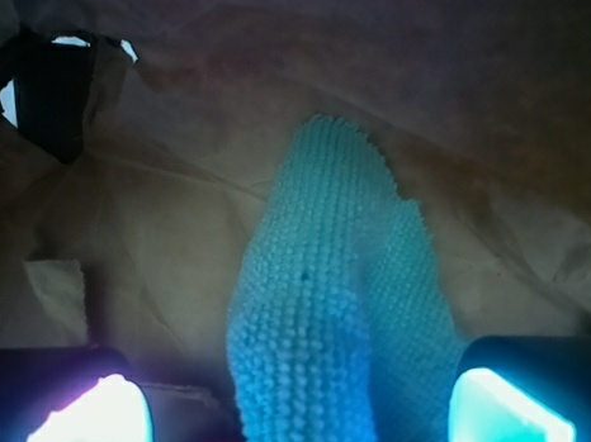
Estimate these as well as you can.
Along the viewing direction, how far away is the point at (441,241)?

12.3 centimetres.

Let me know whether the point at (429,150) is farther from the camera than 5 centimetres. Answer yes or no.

Yes.

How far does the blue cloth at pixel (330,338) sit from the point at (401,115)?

6.1 centimetres.

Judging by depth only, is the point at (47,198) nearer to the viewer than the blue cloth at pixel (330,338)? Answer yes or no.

No.

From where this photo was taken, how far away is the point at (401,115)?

10.2 centimetres.

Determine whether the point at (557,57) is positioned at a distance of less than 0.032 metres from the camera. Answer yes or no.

No.

